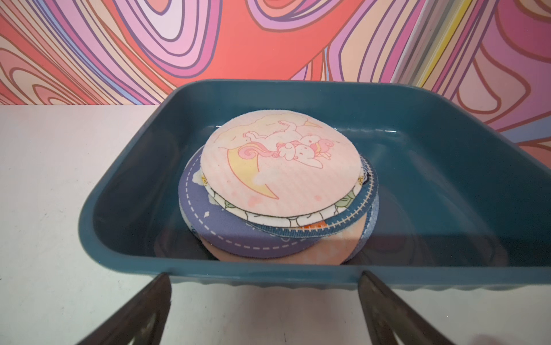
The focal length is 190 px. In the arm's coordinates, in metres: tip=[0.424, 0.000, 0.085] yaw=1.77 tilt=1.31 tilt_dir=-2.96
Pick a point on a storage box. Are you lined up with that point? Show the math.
Storage box: at (446, 167)
Spot straight below the gripper: (268, 282)
Gap right in the image ≈ 0.220 m
Gap up in the image ≈ 0.142 m
Image right, in the arm's axes = (cos(yaw), sin(yaw)) = (cos(1.77), sin(1.77)) = (-0.198, 0.980)
Image up, in the arm's axes = (-sin(yaw), cos(yaw)) = (-0.980, -0.198)
Move = gap right × image right + gap up × image up = 0.220 × (-0.198, 0.980) + 0.142 × (-0.980, -0.198) = (-0.183, 0.187) m
New position = tip + move = (0.424, 0.000) + (-0.183, 0.187) = (0.241, 0.187) m
Distance to move = √((-0.183)² + 0.187²) = 0.262 m
Lined up (within 0.02 m)? 0.262 ≥ 0.02, so no
